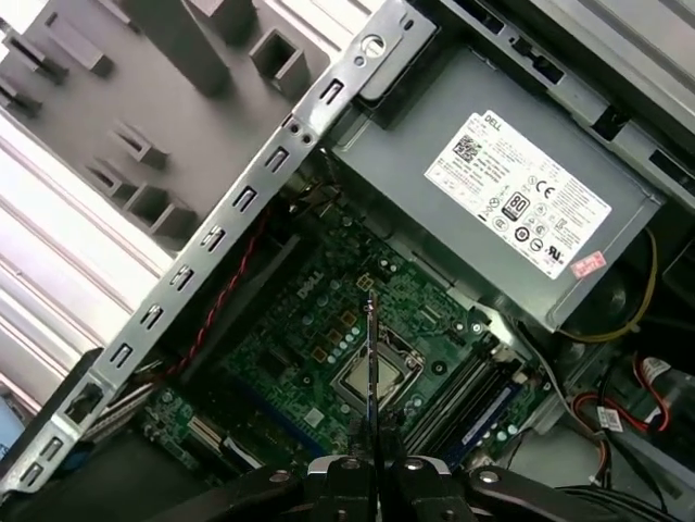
Roughly how far is the spot at pixel [239, 293] from the spot at pixel [159, 240] in the actual scene? In centimeters, please. Just the number.
19.0

Is it the spot at pixel [5, 301] or the spot at pixel [467, 51] that's closer to the camera?
spot at pixel [467, 51]

What is the depth value of the spot at pixel [610, 219]? In centimeters, please. Just the number.
19.5

Estimate the true distance between the spot at pixel [165, 274] and the spot at pixel [10, 313]. In centimeters, please. Just the number.
28.0

Find the distance between the spot at pixel [10, 313] and the camera. In centimeters, please. Just the number.
36.6

Which is closer to where the photo was taken from, the spot at pixel [165, 274] or the spot at pixel [159, 240]?
spot at pixel [165, 274]

What distance separates the spot at pixel [239, 293] from the camera? In centimeters, please. Just the number.
19.9

